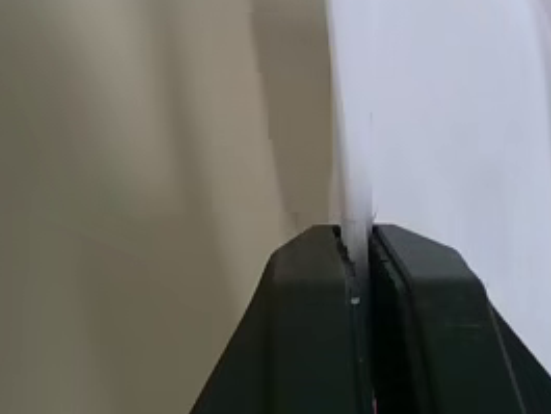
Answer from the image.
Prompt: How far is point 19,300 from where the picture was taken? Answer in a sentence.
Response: Its depth is about 12.1cm.

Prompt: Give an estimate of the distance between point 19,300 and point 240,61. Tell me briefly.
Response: roughly 6.5cm

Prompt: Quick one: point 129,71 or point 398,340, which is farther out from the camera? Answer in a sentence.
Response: Point 129,71 lies farther out.

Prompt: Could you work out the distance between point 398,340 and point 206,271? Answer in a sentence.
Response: My estimate is 7.2cm.

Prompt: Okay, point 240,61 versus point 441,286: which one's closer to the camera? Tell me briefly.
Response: Should be point 441,286.

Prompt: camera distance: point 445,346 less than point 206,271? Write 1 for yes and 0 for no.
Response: 1

